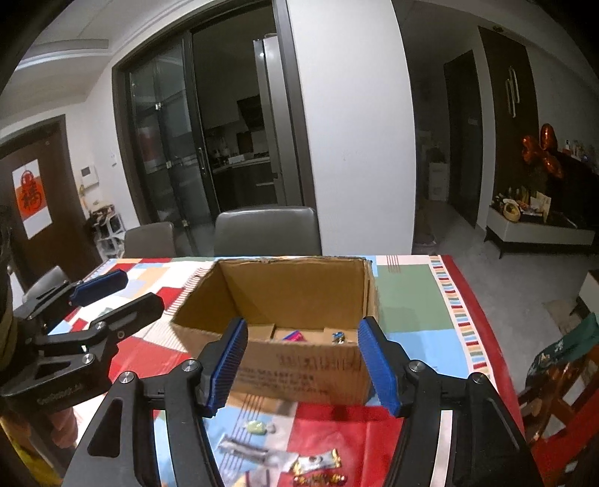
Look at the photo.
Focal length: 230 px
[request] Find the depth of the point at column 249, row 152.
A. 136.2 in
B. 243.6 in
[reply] A.
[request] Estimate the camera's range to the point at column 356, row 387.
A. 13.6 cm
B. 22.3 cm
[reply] B.
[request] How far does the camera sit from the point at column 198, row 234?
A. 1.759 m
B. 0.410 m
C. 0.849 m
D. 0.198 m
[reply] A.
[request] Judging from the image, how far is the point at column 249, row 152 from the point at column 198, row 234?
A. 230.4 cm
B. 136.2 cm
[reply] A.
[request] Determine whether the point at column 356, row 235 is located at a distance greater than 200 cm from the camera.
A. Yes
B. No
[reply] B.
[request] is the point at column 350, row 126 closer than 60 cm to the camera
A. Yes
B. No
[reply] B.
